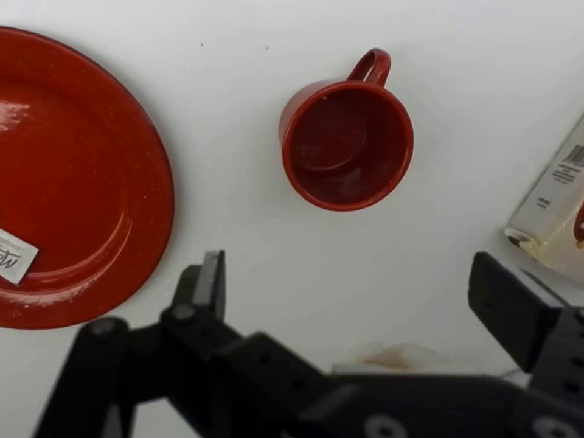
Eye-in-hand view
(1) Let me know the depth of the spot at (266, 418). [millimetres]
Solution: about 84 millimetres
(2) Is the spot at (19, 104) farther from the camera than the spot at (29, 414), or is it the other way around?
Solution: the spot at (29, 414)
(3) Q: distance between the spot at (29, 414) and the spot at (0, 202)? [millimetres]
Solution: about 240 millimetres
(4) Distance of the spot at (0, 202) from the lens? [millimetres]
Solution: about 369 millimetres
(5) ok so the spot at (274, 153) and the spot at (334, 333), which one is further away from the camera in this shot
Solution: the spot at (334, 333)
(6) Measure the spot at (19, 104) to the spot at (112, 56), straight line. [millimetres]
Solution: about 86 millimetres
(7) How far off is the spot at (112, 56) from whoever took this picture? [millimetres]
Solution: about 344 millimetres
